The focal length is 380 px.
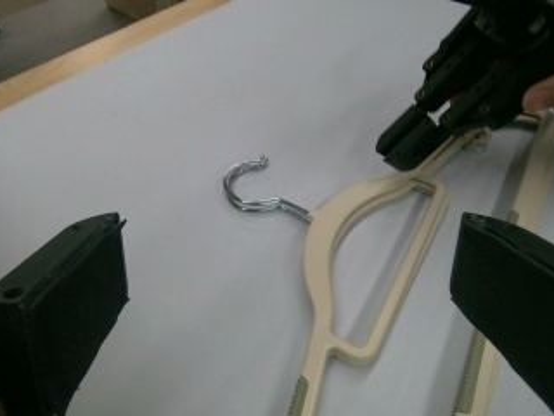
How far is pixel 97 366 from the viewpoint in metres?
0.211

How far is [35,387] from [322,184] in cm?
26.3

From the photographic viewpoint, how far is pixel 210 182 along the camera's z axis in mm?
306

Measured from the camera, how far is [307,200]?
29.6 centimetres

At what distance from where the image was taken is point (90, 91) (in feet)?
1.272

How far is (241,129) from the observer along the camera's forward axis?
13.72 inches

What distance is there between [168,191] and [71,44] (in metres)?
1.742

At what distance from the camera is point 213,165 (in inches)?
12.54

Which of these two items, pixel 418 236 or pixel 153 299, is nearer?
pixel 153 299

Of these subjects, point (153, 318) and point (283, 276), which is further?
point (283, 276)

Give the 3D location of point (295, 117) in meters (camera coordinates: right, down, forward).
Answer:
(0.017, -0.087, 0.361)

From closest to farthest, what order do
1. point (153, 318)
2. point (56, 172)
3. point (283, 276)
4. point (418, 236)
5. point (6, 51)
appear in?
point (153, 318), point (283, 276), point (418, 236), point (56, 172), point (6, 51)

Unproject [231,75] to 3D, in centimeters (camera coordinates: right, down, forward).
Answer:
(-5.0, -14.4, 40.5)

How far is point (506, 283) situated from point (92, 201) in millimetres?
287

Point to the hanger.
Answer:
[367, 252]

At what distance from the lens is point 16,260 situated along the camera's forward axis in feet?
0.833

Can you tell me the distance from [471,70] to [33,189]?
1.123 ft

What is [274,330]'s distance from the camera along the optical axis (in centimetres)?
22.9
